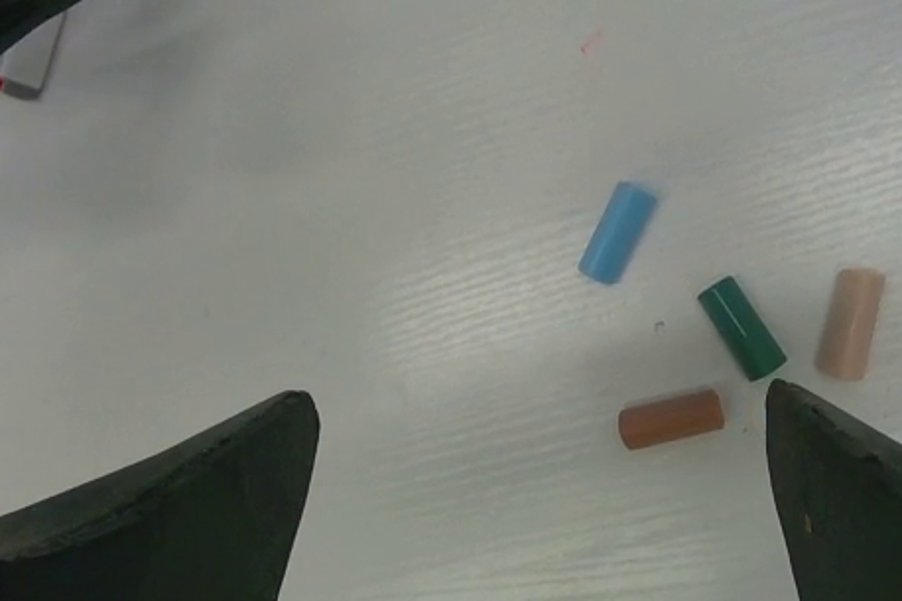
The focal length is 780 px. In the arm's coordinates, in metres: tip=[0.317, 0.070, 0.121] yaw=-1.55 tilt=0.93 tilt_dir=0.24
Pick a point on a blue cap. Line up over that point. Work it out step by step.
Blue cap: pixel (617, 231)
Going straight down, the gripper lands at: (635, 373)
Offset right in the image ≈ -0.003 m
Offset up in the image ≈ 0.043 m
Image right, in the arm's axes = (cos(yaw), sin(yaw)) = (cos(-1.55), sin(-1.55)) = (0.021, -1.000)
Image up, in the arm's axes = (-sin(yaw), cos(yaw)) = (1.000, 0.021)
Move = offset right × image right + offset up × image up = -0.003 × (0.021, -1.000) + 0.043 × (1.000, 0.021) = (0.043, 0.004) m
Goal = tip + move = (0.317, 0.070) + (0.043, 0.004) = (0.360, 0.074) m
Length of the move = √(0.043² + 0.004²) = 0.043 m
Already lined up (within 0.02 m)? 0.043 ≥ 0.02, so no
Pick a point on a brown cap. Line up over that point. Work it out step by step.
Brown cap: pixel (672, 418)
Going straight down, the gripper lands at: (635, 373)
Offset right in the image ≈ 0.012 m
Offset up in the image ≈ -0.013 m
Image right, in the arm's axes = (cos(yaw), sin(yaw)) = (cos(-1.55), sin(-1.55)) = (0.021, -1.000)
Image up, in the arm's axes = (-sin(yaw), cos(yaw)) = (1.000, 0.021)
Move = offset right × image right + offset up × image up = 0.012 × (0.021, -1.000) + (-0.013) × (1.000, 0.021) = (-0.013, -0.012) m
Goal = tip + move = (0.317, 0.070) + (-0.013, -0.012) = (0.304, 0.058) m
Length of the move = √((-0.013)² + (-0.012)²) = 0.018 m
Already lined up (within 0.02 m)? 0.018 < 0.02, so yes
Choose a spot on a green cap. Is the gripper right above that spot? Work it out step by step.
Green cap: pixel (741, 328)
Going straight down, the gripper lands at: (635, 373)
Offset right in the image ≈ 0.032 m
Offset up in the image ≈ 0.014 m
Image right, in the arm's axes = (cos(yaw), sin(yaw)) = (cos(-1.55), sin(-1.55)) = (0.021, -1.000)
Image up, in the arm's axes = (-sin(yaw), cos(yaw)) = (1.000, 0.021)
Move = offset right × image right + offset up × image up = 0.032 × (0.021, -1.000) + 0.014 × (1.000, 0.021) = (0.015, -0.032) m
Goal = tip + move = (0.317, 0.070) + (0.015, -0.032) = (0.332, 0.038) m
Length of the move = √(0.015² + (-0.032)²) = 0.035 m
Lined up (within 0.02 m)? 0.035 ≥ 0.02, so no
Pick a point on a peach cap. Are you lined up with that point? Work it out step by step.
Peach cap: pixel (849, 322)
Going straight down, the gripper lands at: (635, 373)
Offset right in the image ≈ 0.062 m
Offset up in the image ≈ 0.016 m
Image right, in the arm's axes = (cos(yaw), sin(yaw)) = (cos(-1.55), sin(-1.55)) = (0.021, -1.000)
Image up, in the arm's axes = (-sin(yaw), cos(yaw)) = (1.000, 0.021)
Move = offset right × image right + offset up × image up = 0.062 × (0.021, -1.000) + 0.016 × (1.000, 0.021) = (0.017, -0.062) m
Goal = tip + move = (0.317, 0.070) + (0.017, -0.062) = (0.334, 0.008) m
Length of the move = √(0.017² + (-0.062)²) = 0.064 m
Lined up (within 0.02 m)? 0.064 ≥ 0.02, so no
